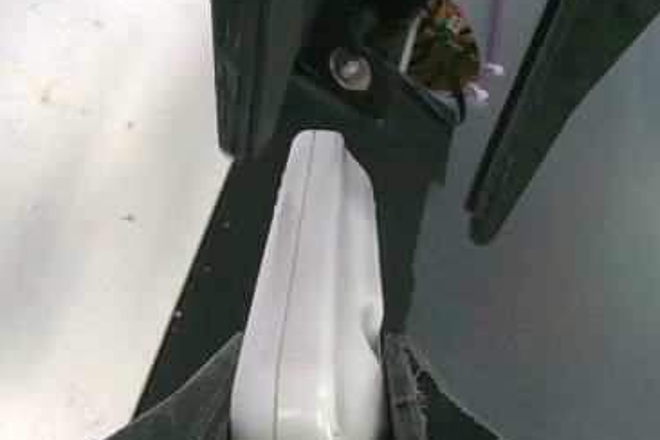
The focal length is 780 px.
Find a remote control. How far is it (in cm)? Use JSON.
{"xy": [312, 229], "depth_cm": 14.3}
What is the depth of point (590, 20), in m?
0.13
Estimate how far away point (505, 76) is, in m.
0.59
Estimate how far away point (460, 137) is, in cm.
54.6
